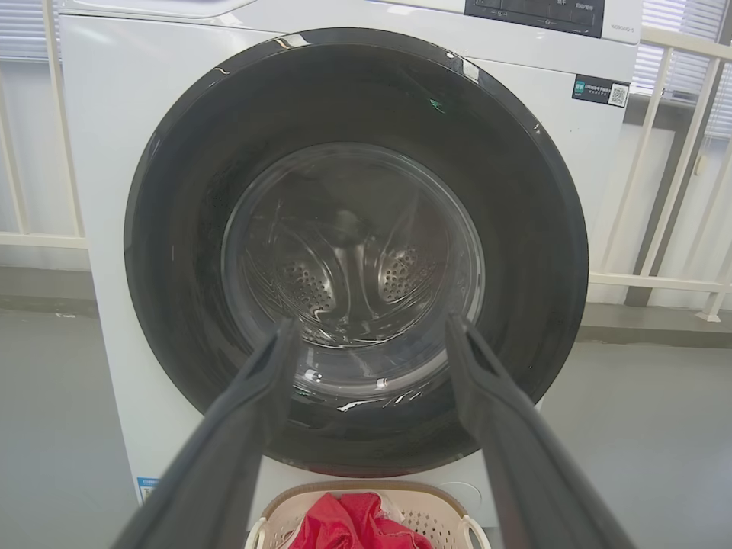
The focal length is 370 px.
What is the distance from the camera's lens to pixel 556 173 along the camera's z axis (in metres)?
0.374

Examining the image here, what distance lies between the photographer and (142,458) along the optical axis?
20.64 inches

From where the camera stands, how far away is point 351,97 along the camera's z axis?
0.368 m

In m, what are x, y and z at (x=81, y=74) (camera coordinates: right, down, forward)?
(-0.281, -0.199, 0.366)

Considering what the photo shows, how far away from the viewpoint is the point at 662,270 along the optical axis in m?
1.550

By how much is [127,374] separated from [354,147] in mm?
409

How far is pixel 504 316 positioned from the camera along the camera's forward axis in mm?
462

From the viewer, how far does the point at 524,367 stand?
1.472 ft

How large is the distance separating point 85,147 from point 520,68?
47.1 cm

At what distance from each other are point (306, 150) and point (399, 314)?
0.239 m

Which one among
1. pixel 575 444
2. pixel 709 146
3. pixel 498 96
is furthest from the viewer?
pixel 709 146

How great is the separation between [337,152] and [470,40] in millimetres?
183

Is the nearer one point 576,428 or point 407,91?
point 407,91

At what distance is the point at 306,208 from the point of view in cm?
45.0

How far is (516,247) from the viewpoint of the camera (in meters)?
0.430

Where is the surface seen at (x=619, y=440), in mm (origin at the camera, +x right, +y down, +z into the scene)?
(689, 451, 955)

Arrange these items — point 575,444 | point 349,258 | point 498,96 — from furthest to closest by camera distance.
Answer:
point 575,444
point 349,258
point 498,96

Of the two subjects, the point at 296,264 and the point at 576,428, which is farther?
the point at 576,428

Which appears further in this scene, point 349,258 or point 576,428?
point 576,428

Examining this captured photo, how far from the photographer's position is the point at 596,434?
963mm

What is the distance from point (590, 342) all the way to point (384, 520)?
1338 mm

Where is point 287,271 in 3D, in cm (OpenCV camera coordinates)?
(-10.0, -0.4, 47.6)

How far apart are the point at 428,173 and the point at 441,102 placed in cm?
8.1
